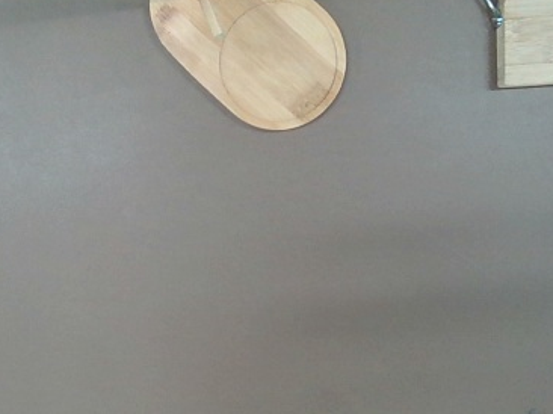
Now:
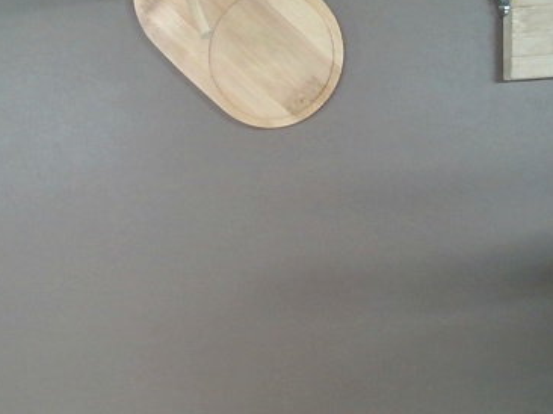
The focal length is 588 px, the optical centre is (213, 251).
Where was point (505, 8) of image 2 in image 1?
[498, 20]
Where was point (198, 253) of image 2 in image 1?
[207, 249]
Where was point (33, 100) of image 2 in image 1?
[54, 102]
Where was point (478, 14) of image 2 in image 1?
[472, 25]
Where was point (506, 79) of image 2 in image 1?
[500, 86]
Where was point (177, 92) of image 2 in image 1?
[189, 96]
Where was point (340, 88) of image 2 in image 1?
[343, 93]
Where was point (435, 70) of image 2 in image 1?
[433, 77]
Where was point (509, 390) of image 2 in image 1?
[507, 386]
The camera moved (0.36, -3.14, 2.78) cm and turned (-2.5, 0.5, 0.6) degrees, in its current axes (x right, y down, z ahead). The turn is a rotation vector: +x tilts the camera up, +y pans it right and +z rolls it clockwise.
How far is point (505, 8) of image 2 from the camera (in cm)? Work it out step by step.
In image 1: (498, 20)
Lens distortion: small
Corrected for the turn = (498, 20) rotated by (2.5, -0.5, -0.6) degrees = (494, -12)
Parallax in y = -12 - 8 = -20 px
Pixels from centre = -12 - 251 = -263 px
Depth = (focal length * move down - pixels from centre * move ahead) / parallax = (588 * (-3.14) - (-263) * 2.78) / (-20) = (-1846.32 - (-731.14)) / (-20) = -1115.18 / (-20) = 55.8 cm
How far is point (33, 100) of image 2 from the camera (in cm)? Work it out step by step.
In image 1: (54, 102)
Lens distortion: small
Corrected for the turn = (54, 102) rotated by (2.5, -0.5, -0.6) degrees = (45, 76)
Parallax in y = 76 - 100 = -24 px
Pixels from centre = 76 - 251 = -175 px
Depth = (focal length * move down - pixels from centre * move ahead) / parallax = (588 * (-3.14) - (-175) * 2.78) / (-24) = (-1846.32 - (-486.5)) / (-24) = -1359.82 / (-24) = 56.7 cm
